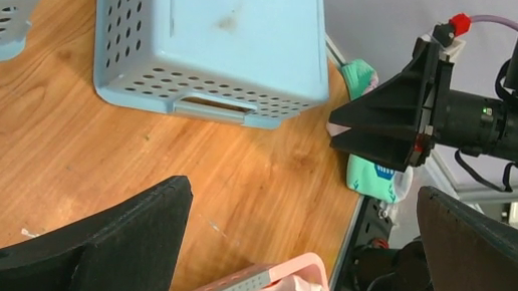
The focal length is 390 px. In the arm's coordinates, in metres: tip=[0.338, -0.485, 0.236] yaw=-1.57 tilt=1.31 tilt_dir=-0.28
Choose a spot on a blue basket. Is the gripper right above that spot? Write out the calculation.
Blue basket: pixel (211, 10)
Spot straight below the gripper: (96, 221)
Gap right in the picture ≈ 0.026 m
Gap up in the picture ≈ 0.157 m
Picture right, in the arm's axes = (cos(yaw), sin(yaw)) = (cos(-1.57), sin(-1.57)) = (0.001, -1.000)
Picture up, in the arm's axes = (-sin(yaw), cos(yaw)) = (1.000, 0.001)
Move = gap right × picture right + gap up × picture up = 0.026 × (0.001, -1.000) + 0.157 × (1.000, 0.001) = (0.157, -0.026) m
Target = tip + move = (0.338, -0.485) + (0.157, -0.026) = (0.495, -0.511) m
Distance to move = √(0.157² + (-0.026)²) = 0.159 m
Lined up (within 0.02 m)? 0.159 ≥ 0.02, so no
